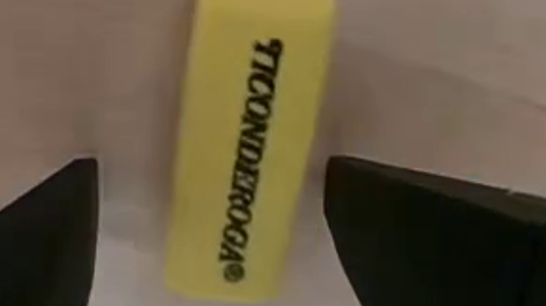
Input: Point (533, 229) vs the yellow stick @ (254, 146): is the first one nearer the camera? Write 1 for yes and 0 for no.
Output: 1
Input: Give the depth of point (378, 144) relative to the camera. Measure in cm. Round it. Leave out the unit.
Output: 12
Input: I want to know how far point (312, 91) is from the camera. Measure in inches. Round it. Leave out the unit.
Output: 4
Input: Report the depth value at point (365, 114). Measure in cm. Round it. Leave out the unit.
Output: 12
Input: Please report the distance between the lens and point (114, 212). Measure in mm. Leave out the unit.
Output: 114
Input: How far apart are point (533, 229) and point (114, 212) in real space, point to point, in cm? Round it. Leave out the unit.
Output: 7
